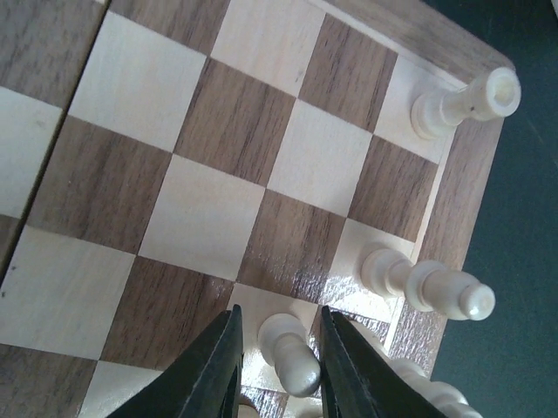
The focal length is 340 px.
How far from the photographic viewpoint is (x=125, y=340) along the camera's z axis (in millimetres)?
96

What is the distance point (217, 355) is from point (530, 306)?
181mm

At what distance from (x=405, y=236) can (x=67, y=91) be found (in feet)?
0.38

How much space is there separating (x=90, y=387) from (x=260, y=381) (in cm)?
4.9

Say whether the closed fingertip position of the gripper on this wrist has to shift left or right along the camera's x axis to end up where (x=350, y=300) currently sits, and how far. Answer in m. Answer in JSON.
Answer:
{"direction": "right", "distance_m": 0.023}

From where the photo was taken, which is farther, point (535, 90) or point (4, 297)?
point (535, 90)

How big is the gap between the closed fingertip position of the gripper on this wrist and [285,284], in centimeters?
1.7

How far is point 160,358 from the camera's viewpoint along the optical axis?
99 mm

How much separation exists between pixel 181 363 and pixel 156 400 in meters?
0.01

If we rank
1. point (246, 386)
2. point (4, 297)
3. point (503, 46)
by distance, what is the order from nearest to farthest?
point (4, 297) → point (246, 386) → point (503, 46)

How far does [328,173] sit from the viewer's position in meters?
0.11

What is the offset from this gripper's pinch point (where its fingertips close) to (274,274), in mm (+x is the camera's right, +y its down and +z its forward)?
(-3, -13, 13)

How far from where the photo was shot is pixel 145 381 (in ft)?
0.32

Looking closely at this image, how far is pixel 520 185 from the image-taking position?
172 mm

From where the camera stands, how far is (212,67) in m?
0.10

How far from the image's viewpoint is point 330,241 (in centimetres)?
11.4

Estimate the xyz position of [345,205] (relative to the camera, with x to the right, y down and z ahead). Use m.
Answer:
(0.022, -0.002, 0.116)

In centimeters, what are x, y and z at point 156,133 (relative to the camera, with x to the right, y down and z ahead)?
(-3.5, -2.2, 9.7)

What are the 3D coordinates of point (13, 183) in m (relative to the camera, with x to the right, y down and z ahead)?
(-0.068, -0.007, 0.087)

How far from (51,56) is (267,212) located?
0.07 m

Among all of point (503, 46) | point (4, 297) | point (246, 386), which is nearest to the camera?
point (4, 297)

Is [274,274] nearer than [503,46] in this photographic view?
Yes

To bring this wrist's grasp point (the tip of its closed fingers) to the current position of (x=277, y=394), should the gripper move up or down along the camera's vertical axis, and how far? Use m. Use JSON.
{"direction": "down", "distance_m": 0.026}

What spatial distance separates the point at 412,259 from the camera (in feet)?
0.41

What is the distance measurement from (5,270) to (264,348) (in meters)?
0.07

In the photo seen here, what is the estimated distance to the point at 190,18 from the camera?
0.10m
